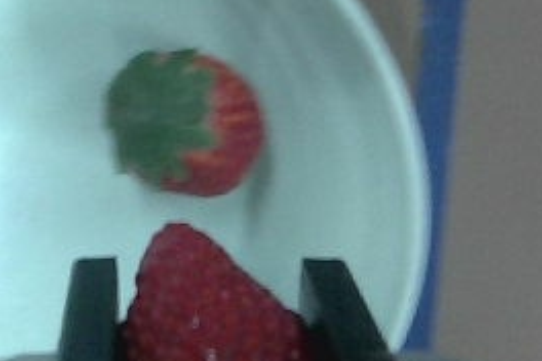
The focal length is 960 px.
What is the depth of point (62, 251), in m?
0.226
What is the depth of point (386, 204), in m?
0.210
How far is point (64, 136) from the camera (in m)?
0.215
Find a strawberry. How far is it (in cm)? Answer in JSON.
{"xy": [183, 111], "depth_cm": 18.6}
